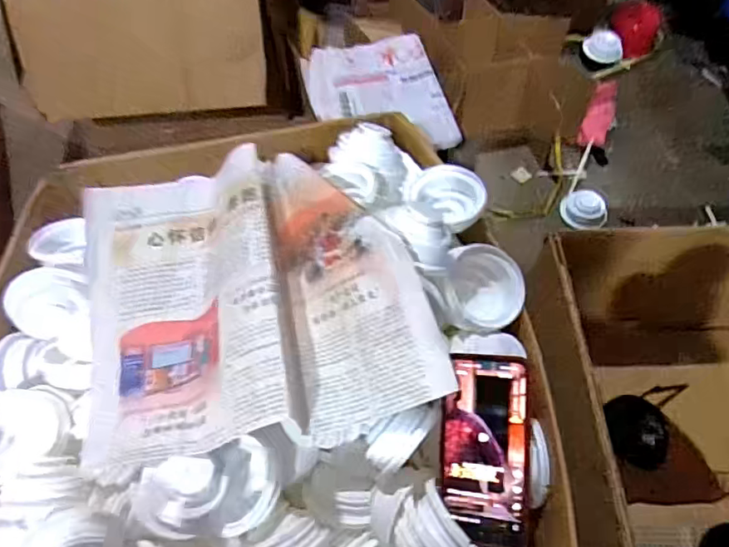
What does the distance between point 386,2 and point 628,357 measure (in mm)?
879

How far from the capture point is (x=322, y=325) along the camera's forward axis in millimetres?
508

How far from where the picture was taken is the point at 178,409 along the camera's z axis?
0.48 m

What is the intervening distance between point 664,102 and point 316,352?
1.13m

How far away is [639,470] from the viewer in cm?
75.7

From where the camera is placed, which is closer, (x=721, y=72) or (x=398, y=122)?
(x=398, y=122)

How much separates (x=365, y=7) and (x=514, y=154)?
1.581 ft

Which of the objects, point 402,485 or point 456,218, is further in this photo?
point 456,218

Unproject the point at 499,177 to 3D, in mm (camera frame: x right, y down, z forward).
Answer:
(257, -183, 1076)

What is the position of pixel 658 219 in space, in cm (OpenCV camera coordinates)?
(63.8, -11.8, 122.2)

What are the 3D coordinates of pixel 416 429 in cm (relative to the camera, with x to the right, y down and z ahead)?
(4.3, 13.0, 47.1)

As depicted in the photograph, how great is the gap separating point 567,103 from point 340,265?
74.9cm

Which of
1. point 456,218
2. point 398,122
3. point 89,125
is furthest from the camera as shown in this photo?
point 89,125

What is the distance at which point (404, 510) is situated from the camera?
47.6 cm

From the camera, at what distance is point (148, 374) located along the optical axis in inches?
19.88

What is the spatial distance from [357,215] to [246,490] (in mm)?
267

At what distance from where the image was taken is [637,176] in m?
1.28

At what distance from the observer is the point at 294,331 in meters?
0.52

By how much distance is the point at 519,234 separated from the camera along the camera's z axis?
3.281 feet

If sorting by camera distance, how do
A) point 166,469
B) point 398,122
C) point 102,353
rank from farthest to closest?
point 398,122
point 102,353
point 166,469

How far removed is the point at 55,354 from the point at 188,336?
17.5 centimetres

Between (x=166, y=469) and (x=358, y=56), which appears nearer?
(x=166, y=469)

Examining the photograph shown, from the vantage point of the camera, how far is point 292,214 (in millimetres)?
548
